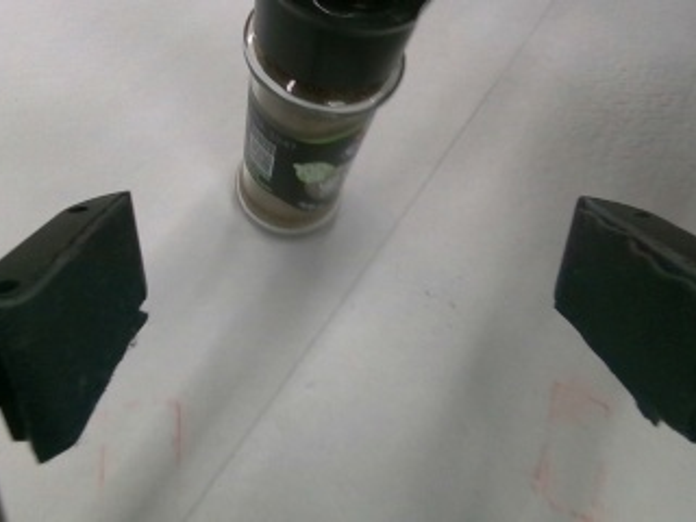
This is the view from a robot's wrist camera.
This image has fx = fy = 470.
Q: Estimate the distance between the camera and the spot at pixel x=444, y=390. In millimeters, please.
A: 175
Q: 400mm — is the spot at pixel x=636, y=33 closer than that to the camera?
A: yes
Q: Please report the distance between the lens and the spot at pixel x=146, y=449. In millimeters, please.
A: 143
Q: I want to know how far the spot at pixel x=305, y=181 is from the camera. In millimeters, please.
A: 147
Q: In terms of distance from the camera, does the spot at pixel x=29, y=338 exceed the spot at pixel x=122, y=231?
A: no
